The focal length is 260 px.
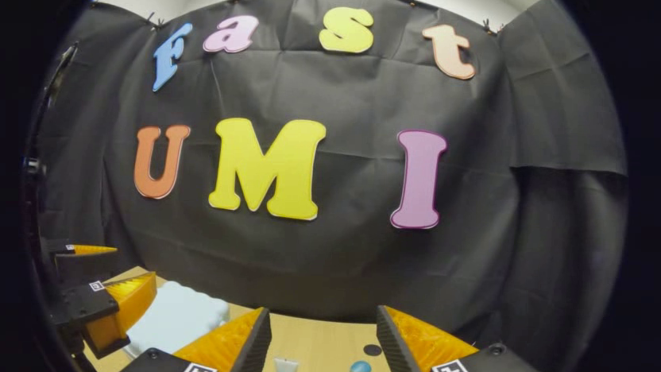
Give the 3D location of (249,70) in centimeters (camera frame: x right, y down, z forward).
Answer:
(-27.2, -46.3, 79.4)

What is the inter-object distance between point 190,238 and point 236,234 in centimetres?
20.3

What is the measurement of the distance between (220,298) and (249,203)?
1.334ft

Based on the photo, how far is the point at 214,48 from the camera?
0.814 m

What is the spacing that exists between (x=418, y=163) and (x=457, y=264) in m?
0.388

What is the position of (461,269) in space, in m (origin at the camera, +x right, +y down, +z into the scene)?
(0.434, 0.292, 0.734)

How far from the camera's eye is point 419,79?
75.3 cm

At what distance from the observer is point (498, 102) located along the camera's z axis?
0.765 m

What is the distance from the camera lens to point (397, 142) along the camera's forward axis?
0.750 meters

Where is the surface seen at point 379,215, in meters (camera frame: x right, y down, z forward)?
(0.142, 0.092, 0.742)

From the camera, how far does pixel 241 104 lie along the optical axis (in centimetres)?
79.8

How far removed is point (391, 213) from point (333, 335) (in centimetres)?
46.0

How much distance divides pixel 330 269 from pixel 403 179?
378 mm

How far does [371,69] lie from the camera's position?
2.497 ft

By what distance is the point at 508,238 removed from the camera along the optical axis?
2.381ft

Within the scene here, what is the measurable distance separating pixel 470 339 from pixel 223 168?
3.799ft

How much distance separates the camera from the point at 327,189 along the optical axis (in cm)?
76.1

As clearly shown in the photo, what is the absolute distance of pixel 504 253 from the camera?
0.730m
